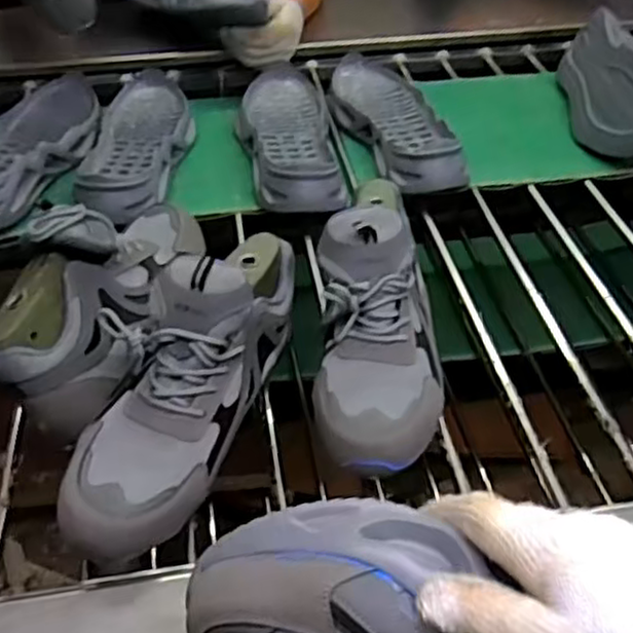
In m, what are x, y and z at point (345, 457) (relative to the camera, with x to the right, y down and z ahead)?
(0.022, 0.105, 0.545)

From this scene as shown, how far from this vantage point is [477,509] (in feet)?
1.20

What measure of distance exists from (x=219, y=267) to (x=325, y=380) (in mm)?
128

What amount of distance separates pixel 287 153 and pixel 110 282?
35.0 centimetres

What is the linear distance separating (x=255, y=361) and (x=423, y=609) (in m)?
0.28

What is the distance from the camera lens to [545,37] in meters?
1.16

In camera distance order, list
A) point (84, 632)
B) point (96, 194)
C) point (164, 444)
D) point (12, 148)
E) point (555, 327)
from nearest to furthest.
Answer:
point (84, 632)
point (164, 444)
point (555, 327)
point (96, 194)
point (12, 148)

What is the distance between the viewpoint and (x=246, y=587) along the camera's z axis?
1.210ft

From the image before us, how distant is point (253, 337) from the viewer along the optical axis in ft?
1.84

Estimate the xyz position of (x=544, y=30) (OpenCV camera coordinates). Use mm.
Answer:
(365, -459, 1162)

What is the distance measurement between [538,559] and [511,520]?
0.079 feet

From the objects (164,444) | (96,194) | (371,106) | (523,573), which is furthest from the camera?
(371,106)

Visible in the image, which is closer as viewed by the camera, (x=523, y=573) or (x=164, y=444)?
(x=523, y=573)

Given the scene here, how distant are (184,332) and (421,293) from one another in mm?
243

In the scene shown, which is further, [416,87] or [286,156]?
[416,87]

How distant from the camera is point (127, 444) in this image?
0.51 m

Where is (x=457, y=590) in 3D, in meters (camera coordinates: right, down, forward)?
(0.064, 0.124, 0.335)

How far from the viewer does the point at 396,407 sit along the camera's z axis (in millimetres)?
546

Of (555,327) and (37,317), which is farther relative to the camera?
(555,327)

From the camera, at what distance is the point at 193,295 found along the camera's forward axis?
0.53 m

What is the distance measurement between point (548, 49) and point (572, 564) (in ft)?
3.35

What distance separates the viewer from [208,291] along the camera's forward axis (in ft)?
1.72

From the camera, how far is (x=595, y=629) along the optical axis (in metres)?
0.29
